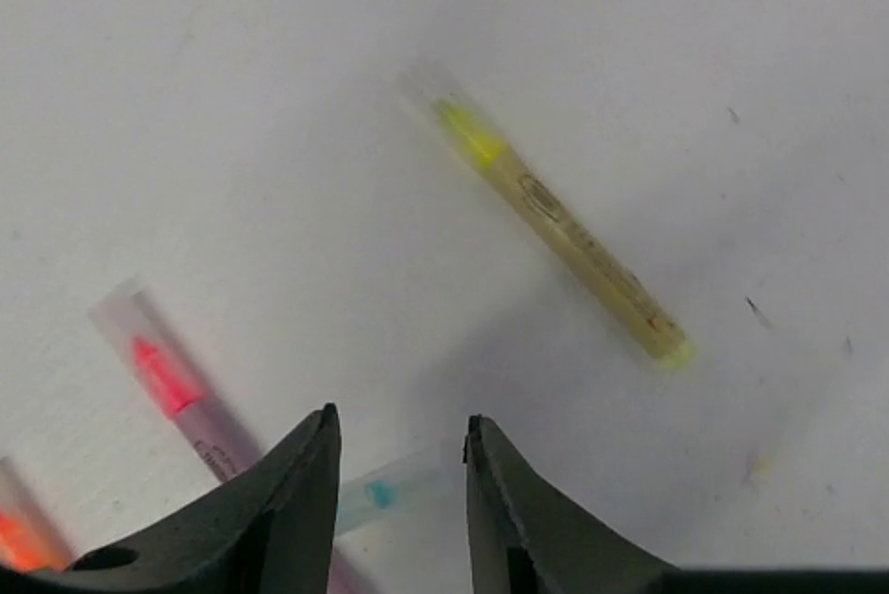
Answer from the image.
Which way, and how far, should the hand shift sideways to be centered on the yellow pen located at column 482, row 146? A rough figure will do. Write numbers in words.
two centimetres to the right

Would the yellow pen remain out ahead of the end effector after it moves 20 centimetres forward? Reply YES or NO.
NO

